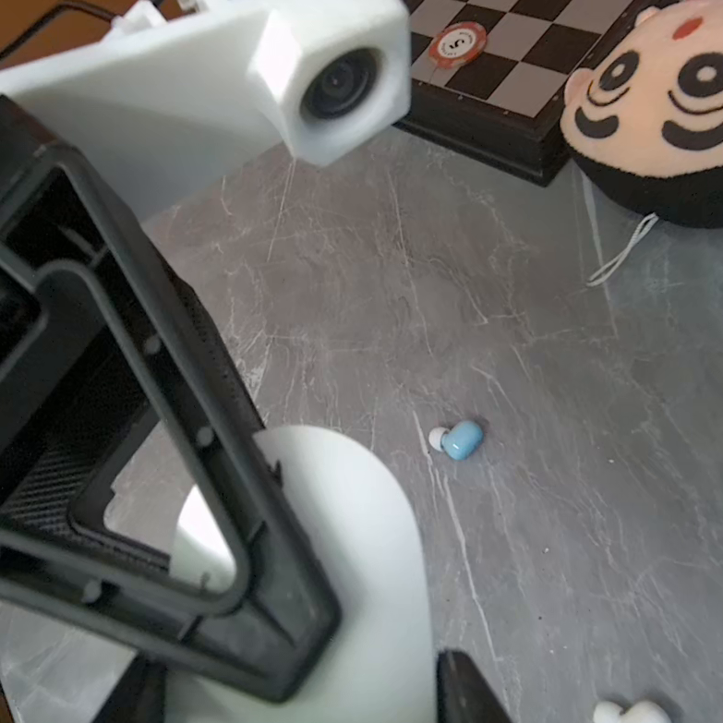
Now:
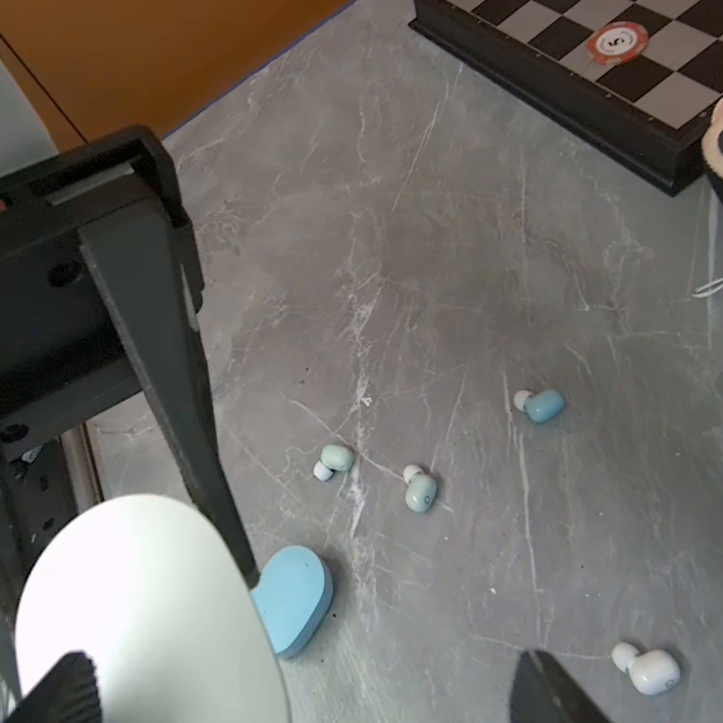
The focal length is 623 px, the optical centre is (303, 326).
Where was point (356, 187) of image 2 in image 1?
[227, 243]
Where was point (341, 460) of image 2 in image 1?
hidden
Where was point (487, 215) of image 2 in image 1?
[365, 244]
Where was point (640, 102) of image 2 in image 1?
[492, 98]
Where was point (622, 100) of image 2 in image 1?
[475, 99]
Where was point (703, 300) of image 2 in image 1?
[599, 287]
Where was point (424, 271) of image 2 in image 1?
[311, 318]
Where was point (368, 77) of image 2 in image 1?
hidden
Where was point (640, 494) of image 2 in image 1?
[583, 516]
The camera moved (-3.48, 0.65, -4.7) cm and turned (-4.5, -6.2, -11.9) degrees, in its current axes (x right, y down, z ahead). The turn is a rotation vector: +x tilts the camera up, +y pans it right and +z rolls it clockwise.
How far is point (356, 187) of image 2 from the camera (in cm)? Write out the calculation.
In image 1: (227, 243)
Lens distortion: small, but non-square pixels can throw off triangulation
Depth ≈ 53.1 cm
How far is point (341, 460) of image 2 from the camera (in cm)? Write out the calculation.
In image 1: hidden, so can't triangulate
Depth ≈ 40.1 cm
